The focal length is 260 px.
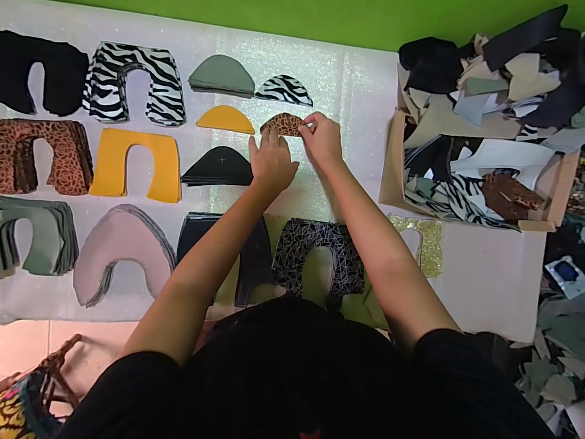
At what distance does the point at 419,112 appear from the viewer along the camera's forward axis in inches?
19.47

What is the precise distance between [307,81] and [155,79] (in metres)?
0.289

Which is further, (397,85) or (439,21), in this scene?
(397,85)

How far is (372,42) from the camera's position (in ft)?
1.763

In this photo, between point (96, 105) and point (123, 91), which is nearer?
point (96, 105)

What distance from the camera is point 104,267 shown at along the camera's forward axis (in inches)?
19.08

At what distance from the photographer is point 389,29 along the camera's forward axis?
0.498 m

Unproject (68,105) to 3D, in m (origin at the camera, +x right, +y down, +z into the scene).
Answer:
(-0.429, -0.218, 0.504)

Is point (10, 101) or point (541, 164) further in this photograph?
point (541, 164)

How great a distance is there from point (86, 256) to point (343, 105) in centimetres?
58.0

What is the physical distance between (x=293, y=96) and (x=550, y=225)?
563mm

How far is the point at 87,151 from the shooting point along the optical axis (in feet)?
1.663

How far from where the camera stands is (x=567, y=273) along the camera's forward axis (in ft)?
2.308

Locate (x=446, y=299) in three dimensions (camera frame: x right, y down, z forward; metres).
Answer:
(0.370, 0.191, 0.629)

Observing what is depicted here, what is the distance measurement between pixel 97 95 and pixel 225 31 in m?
0.271

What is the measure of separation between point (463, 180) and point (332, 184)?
1.033 ft

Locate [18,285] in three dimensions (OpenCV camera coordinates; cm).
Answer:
(-53.1, 12.8, 50.9)

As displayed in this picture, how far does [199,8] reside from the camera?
0.480 metres

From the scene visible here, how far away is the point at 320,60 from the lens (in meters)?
0.549

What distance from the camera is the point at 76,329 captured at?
1.310 metres

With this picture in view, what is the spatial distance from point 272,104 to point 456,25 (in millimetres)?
365
